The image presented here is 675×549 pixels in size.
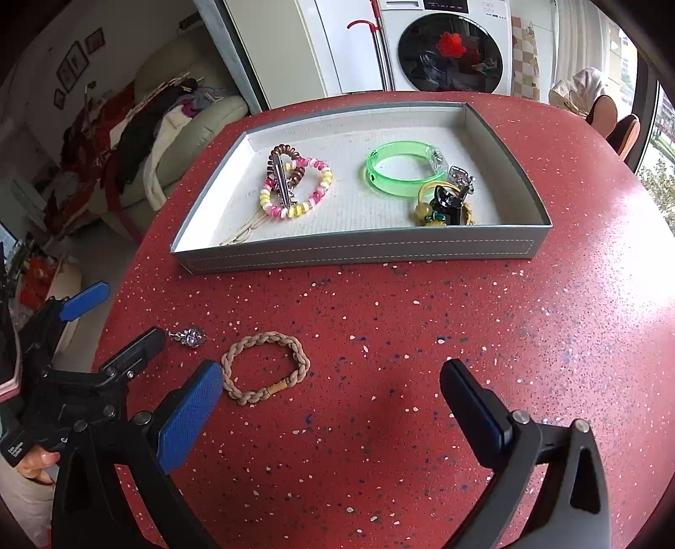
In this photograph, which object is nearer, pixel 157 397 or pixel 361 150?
pixel 157 397

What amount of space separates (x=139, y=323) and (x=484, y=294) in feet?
1.006

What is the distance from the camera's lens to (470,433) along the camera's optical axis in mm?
74

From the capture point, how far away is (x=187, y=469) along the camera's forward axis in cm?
13.0

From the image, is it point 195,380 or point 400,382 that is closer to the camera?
point 195,380

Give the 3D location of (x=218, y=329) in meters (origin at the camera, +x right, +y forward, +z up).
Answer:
(-0.085, 0.183, -0.031)

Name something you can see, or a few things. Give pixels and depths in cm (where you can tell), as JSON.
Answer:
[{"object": "green bangle", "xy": [400, 172]}, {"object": "pink-and-yellow coil bracelet", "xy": [297, 188]}, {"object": "grey tray", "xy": [358, 251], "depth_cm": 16.5}, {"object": "tan braided band", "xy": [265, 367]}, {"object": "red speckled table", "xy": [422, 338], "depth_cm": 14.4}]

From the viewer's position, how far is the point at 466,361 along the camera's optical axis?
0.427 ft

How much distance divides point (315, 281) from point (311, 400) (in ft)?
0.265

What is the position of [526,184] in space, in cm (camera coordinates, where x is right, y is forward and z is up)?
(14.8, 14.3, 7.9)

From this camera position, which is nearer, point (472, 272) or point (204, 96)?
point (472, 272)

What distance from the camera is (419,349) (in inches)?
5.55

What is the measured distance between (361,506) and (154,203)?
1184mm

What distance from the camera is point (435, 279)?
0.161 metres

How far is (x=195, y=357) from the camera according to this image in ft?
0.573

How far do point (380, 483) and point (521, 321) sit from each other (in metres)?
0.127

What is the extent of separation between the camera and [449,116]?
9.32 inches

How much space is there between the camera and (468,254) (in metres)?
0.154
